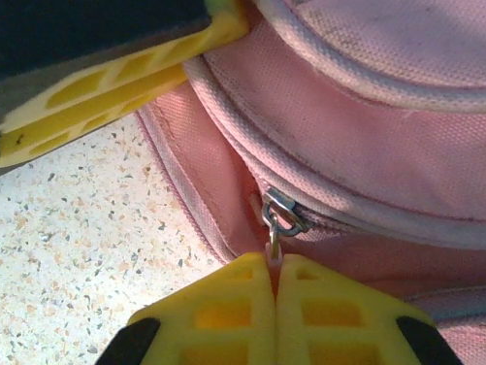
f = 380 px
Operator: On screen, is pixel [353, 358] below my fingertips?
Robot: Yes
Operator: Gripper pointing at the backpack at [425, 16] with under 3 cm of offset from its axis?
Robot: No
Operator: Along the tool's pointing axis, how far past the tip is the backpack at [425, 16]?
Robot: 0.8 cm
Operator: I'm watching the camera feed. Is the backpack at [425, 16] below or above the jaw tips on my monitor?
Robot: Above
